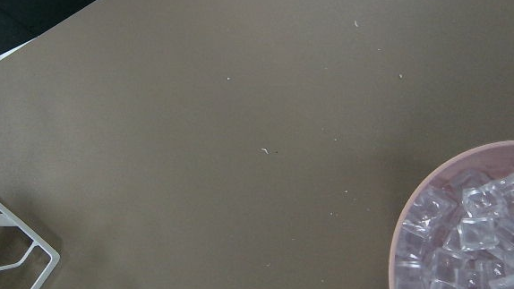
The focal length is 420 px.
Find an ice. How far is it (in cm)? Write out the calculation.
Pixel: (476, 231)
Endpoints: (459, 233), (495, 233)
Apparent size = 495 - 459 = 36 px
Physical size ≈ 2.7 cm
Distance = focal length · physical size / apparent size = 420 · 2.7 / 36 = 31.5 cm
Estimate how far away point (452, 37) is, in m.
0.424
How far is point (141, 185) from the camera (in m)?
0.427
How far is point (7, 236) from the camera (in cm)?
43.1
